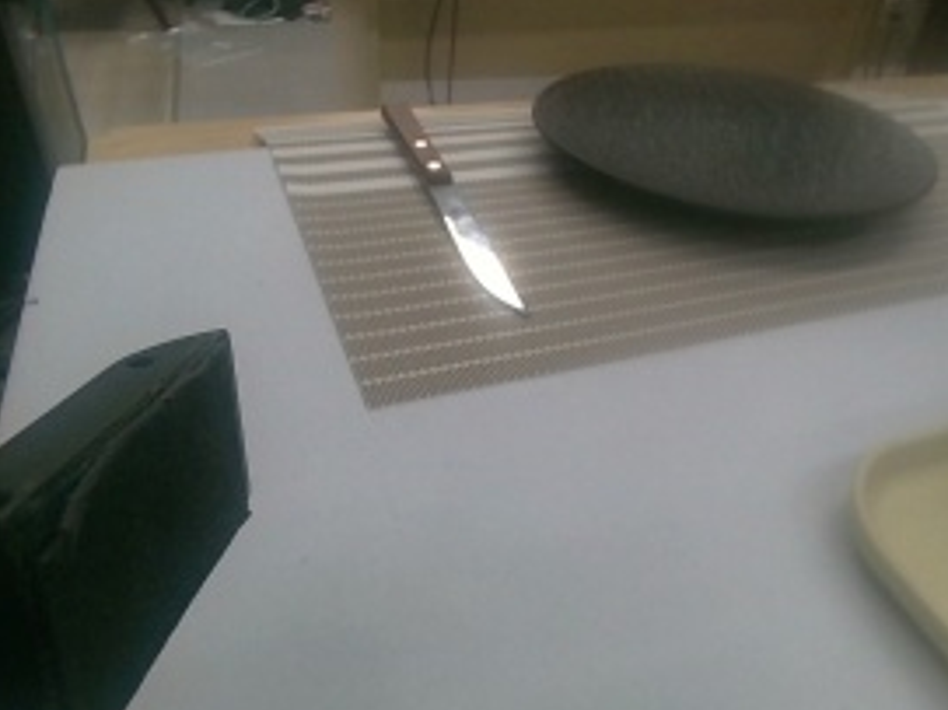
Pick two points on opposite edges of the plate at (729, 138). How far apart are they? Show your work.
Physical size ≈ 20.4 cm
Opposite edges: (533, 108), (936, 176)
Size in pixels = √((936 - 533)² + (176 - 108)²) = 409 px
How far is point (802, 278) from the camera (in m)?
0.325
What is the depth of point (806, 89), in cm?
46.5
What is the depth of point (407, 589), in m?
0.189
